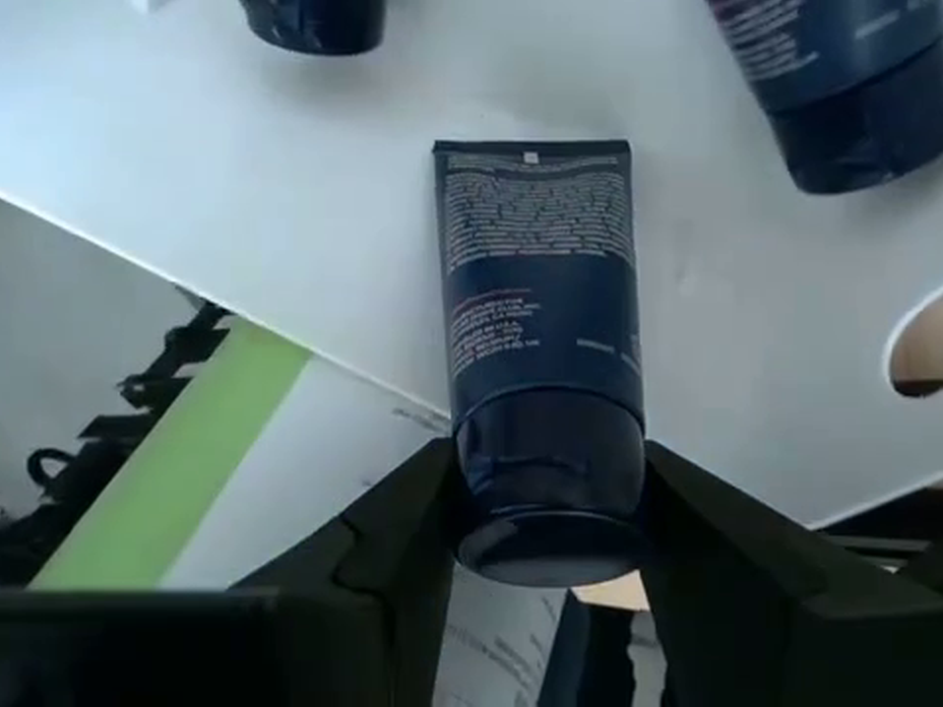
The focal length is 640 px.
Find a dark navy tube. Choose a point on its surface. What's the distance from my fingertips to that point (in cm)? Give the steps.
Where the fingertips would meet: at (544, 466), depth ≈ 10.9 cm
Dark navy tube: at (536, 247), depth ≈ 10.3 cm
Ahead = object depth − fingertip depth = 10.3 − 10.9 = -0.6 cm
Right of the fingertips ≈ -0.2 cm
Down from the fingertips ≈ -3.6 cm
Distance = √(ahead² + right² + down²) = √((-0.6)² + (-0.2)² + (-3.6)²) = 3.7 cm
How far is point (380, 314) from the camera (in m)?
0.120
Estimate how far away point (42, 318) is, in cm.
153.9
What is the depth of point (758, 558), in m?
0.065
